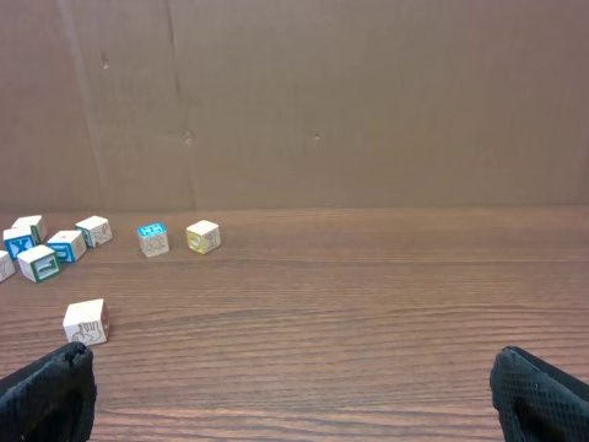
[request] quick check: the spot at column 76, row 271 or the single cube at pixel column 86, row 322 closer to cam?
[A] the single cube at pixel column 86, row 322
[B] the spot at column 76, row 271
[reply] [A]
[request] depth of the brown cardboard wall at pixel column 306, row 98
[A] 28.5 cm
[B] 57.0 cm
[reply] [B]
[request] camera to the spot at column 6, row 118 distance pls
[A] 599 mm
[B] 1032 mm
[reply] [A]
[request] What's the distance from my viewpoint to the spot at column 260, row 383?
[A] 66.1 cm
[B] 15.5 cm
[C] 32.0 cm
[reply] [C]
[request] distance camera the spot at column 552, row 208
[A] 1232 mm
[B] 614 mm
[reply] [B]
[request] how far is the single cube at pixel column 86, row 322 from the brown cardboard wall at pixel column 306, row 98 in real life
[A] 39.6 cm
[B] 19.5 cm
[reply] [A]
